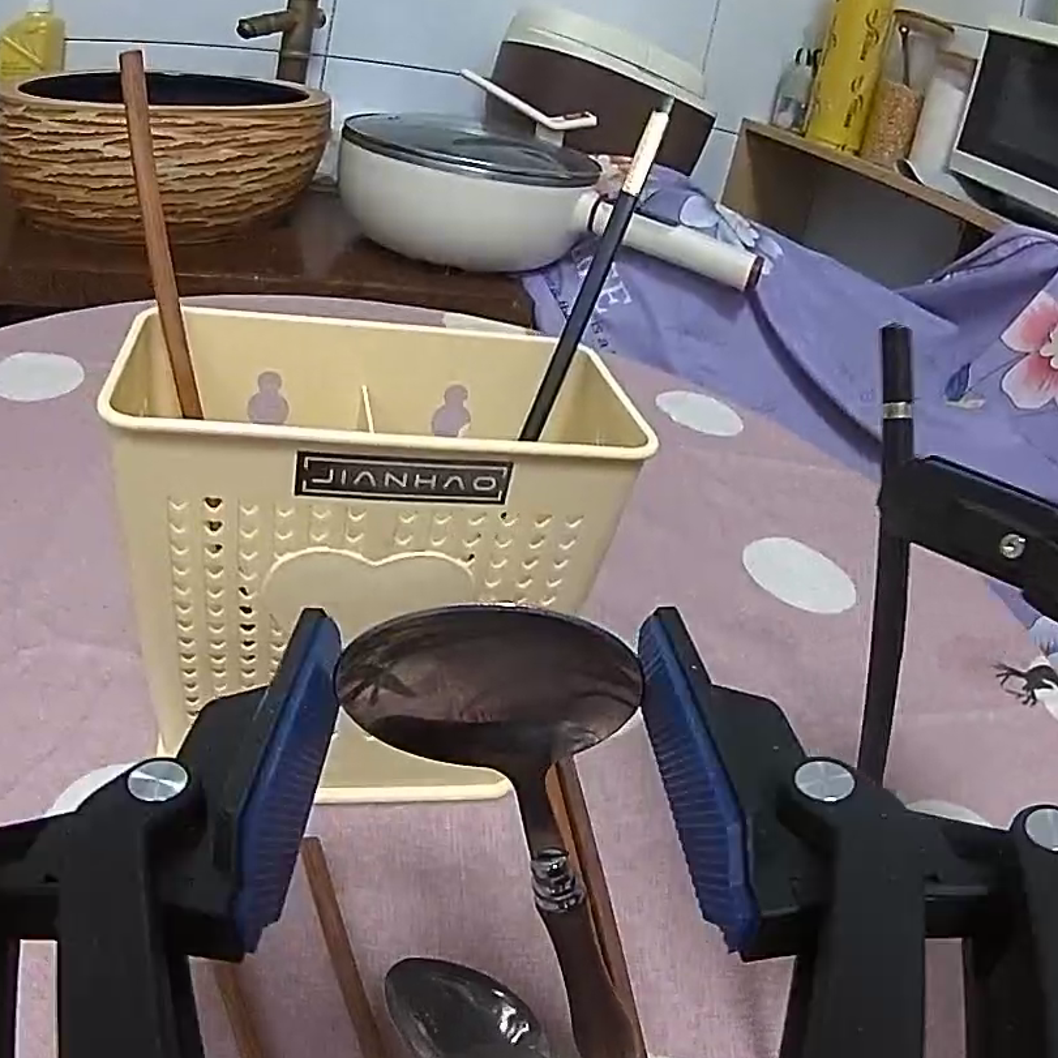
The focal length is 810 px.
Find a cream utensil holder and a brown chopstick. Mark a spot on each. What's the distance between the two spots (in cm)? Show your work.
Cream utensil holder: at (373, 545), depth ≈ 20.4 cm
Brown chopstick: at (161, 232), depth ≈ 22.2 cm
Gap across the image ≈ 11.2 cm
Depth gap = 22.2 - 20.4 = 1.8 cm
Straight-line distance = √(gap across the image² + depth gap²) = √(11.2² + 1.8²) = 11.3 cm
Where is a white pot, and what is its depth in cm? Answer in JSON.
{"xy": [474, 180], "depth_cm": 73.5}
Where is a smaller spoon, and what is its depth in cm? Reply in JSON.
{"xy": [474, 1050], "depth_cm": 17.3}
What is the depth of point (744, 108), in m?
1.249
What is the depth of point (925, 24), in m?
0.980
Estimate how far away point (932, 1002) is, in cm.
20.3
